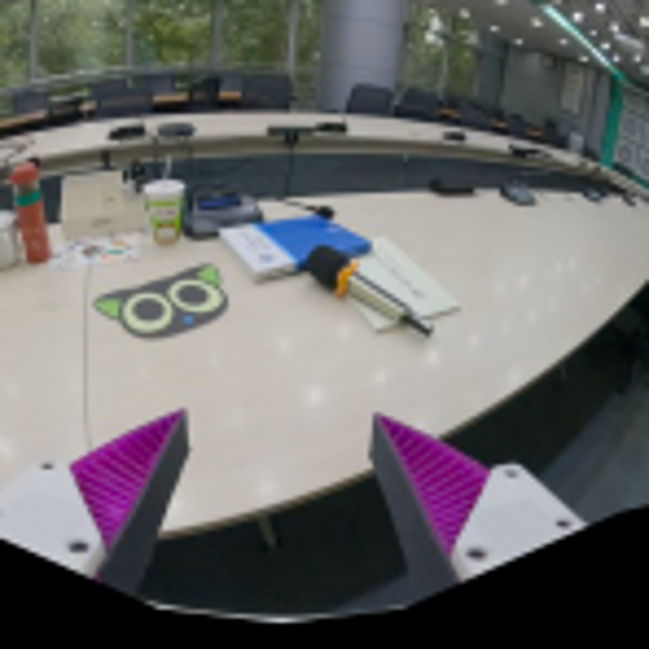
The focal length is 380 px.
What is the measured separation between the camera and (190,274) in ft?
2.361

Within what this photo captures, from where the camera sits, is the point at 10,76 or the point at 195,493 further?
the point at 10,76

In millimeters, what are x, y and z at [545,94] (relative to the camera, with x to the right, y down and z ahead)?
(5722, -5324, 6954)

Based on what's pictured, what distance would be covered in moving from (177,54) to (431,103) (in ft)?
11.804

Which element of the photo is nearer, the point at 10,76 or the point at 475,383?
the point at 475,383

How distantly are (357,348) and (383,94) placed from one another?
12.080ft

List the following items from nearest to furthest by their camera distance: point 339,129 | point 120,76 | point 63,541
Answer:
point 63,541 → point 339,129 → point 120,76

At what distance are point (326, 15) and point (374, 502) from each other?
15.493 feet

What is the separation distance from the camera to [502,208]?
1.394 meters

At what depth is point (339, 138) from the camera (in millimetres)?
2116

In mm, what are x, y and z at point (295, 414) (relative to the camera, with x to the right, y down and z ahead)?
(-36, 120, 499)

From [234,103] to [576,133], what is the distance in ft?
26.615

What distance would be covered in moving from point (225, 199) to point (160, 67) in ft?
16.245

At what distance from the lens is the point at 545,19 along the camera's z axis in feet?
14.219

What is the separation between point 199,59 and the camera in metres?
4.338

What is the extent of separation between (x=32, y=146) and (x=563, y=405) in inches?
123.35

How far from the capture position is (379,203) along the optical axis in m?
1.187

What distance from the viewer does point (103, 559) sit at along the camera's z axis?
0.211 ft

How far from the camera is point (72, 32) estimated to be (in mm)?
3032

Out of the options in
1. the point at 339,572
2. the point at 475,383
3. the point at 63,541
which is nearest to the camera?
the point at 63,541

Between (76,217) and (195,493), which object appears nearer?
(195,493)

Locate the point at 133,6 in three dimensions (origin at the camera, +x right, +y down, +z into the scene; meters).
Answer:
(-2.456, -4.193, 3.280)

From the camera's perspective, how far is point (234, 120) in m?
2.174
